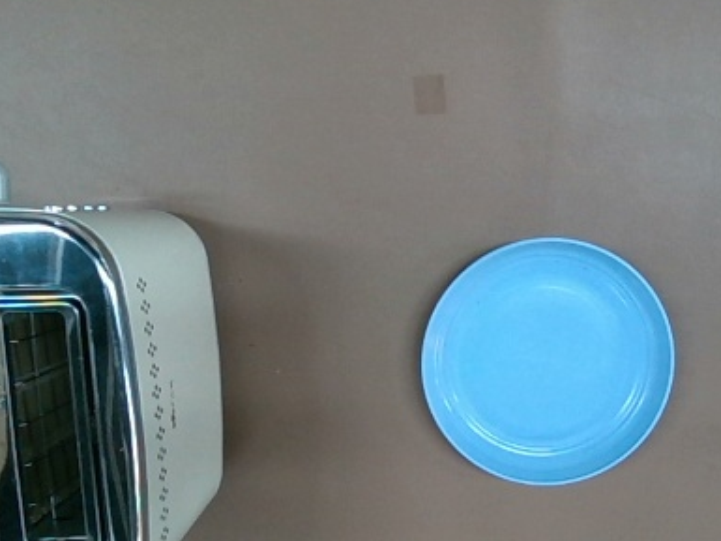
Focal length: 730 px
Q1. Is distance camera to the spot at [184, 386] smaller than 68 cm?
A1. yep

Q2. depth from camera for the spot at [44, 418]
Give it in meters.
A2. Depth: 0.453 m.

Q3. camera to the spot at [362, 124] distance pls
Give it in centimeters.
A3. Somewhere near 57.1 cm.

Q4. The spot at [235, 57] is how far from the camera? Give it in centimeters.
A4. I'd say 57.5 cm.

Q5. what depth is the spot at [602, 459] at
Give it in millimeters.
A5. Somewhere near 562 mm.

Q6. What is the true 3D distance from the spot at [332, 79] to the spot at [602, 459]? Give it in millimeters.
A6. Roughly 368 mm.

